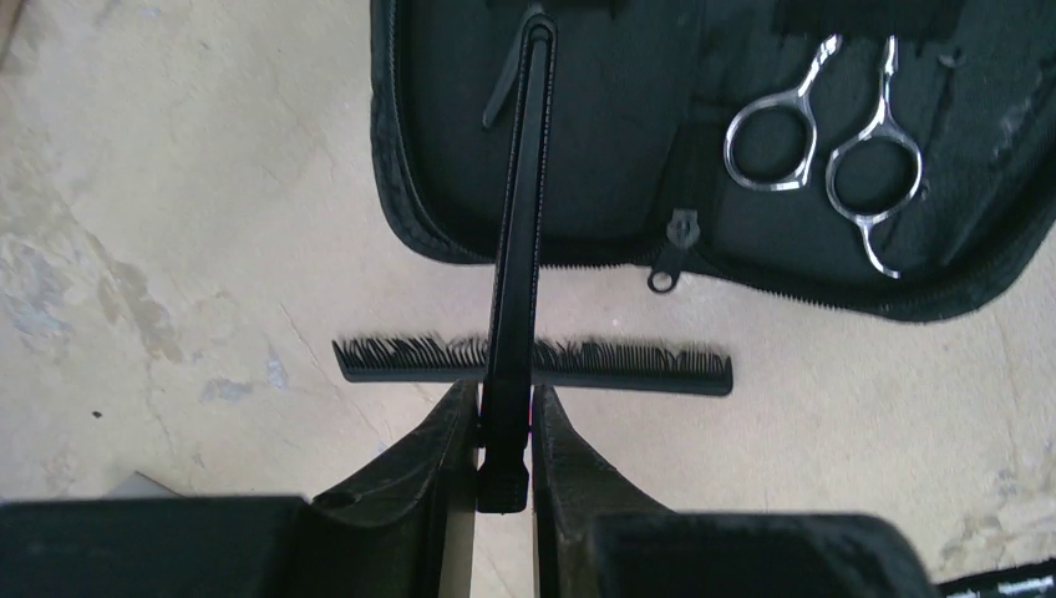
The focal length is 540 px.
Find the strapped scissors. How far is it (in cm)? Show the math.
Location: (793, 99)
Edges: (840, 145), (921, 163)
Size in the image = √((921 − 840)² + (163 − 145)²) = 83 px
Actual size ≈ 2.3 cm
Distance = focal length × actual size / size in the image = 540 × 2.3 / 83 = 15.0 cm
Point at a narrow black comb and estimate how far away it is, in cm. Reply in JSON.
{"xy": [588, 364], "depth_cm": 21.6}
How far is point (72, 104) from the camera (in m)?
0.22
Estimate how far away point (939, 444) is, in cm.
19.7
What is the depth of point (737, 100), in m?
0.15
